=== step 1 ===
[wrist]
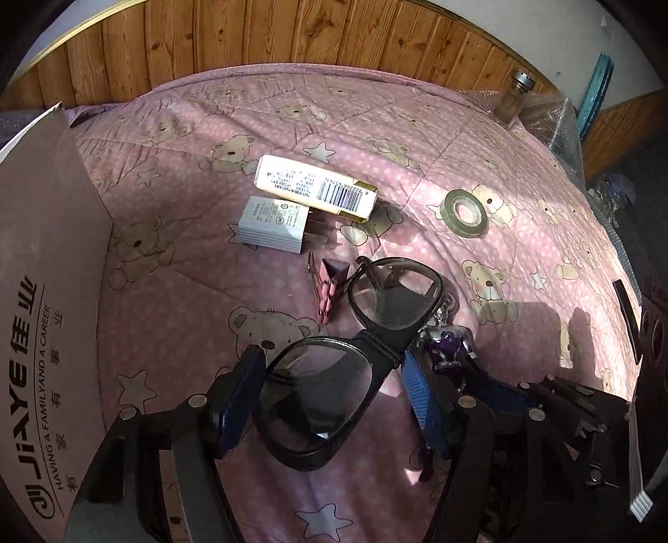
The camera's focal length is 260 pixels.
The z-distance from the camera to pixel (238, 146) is 0.215 m.
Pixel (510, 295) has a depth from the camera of 0.187 m.
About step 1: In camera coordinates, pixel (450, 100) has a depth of 0.452 m.
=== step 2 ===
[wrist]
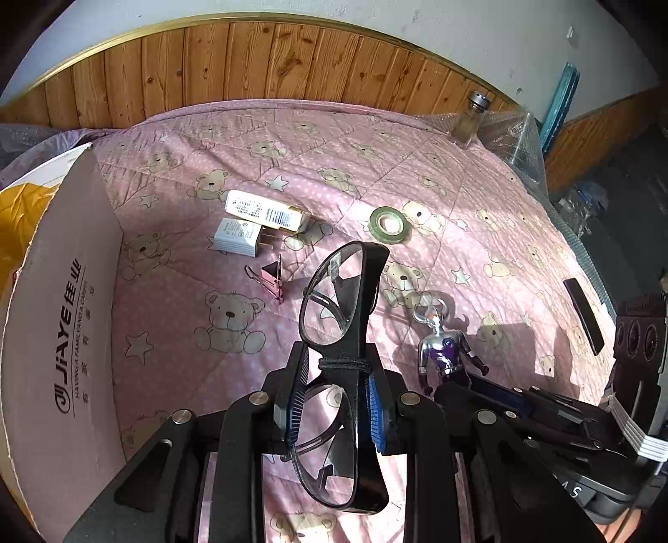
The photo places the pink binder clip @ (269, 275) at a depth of 0.200 m.
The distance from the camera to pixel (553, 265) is 0.389 m.
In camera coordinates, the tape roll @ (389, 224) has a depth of 0.304 m.
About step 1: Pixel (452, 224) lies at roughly 0.206 m from the camera.
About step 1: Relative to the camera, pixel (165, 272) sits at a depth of 0.144 m.
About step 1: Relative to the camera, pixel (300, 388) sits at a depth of 0.118 m.
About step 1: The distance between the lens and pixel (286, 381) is 0.120 m.
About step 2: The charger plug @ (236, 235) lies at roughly 0.225 m from the camera.
